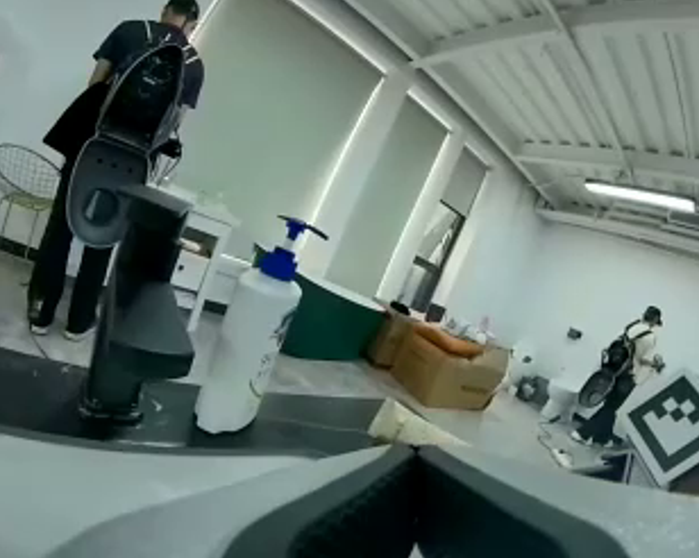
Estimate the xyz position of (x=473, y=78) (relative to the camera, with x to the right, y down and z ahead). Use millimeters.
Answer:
(1199, -2075, 3048)

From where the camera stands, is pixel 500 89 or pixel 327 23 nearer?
pixel 327 23

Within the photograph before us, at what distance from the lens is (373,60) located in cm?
291.4

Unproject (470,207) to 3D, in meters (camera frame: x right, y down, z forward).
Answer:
(1.566, -0.948, 4.226)

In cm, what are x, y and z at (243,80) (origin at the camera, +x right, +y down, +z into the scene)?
(-87.5, -155.6, 251.0)

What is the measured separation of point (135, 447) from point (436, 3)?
10.498ft

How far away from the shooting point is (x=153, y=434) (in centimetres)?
26.2

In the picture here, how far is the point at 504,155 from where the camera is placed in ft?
13.30

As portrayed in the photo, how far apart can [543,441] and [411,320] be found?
1.64 metres

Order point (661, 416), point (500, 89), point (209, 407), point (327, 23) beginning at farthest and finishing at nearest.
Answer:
point (500, 89), point (327, 23), point (209, 407), point (661, 416)

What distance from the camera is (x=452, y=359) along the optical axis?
2524 mm

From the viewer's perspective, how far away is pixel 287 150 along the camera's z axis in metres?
2.87

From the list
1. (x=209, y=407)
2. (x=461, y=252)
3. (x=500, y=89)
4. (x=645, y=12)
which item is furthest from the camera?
(x=461, y=252)

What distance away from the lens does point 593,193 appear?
3.74m

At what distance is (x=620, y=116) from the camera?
229.8cm

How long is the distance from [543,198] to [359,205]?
293.1 cm

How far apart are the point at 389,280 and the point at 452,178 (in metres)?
1.52

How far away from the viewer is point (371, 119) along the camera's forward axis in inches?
121.38

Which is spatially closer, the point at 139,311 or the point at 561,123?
the point at 139,311

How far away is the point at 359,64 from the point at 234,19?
3.865ft

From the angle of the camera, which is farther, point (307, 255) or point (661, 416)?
point (307, 255)

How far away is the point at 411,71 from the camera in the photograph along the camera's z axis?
308.0cm

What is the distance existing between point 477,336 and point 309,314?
55.84 inches
